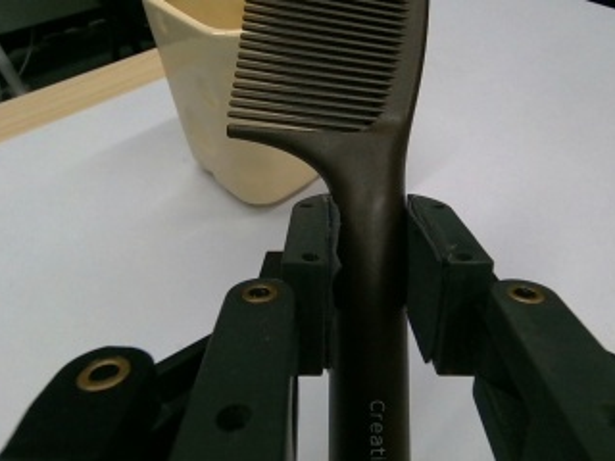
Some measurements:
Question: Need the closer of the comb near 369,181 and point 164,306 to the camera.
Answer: the comb near 369,181

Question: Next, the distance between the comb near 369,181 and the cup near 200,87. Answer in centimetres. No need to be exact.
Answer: 14 centimetres

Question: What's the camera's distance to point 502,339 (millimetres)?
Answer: 64 millimetres

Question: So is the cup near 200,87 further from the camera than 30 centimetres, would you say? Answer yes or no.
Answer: no

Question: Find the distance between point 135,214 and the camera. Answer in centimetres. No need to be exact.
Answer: 26 centimetres

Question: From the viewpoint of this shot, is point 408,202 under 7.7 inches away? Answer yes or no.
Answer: yes

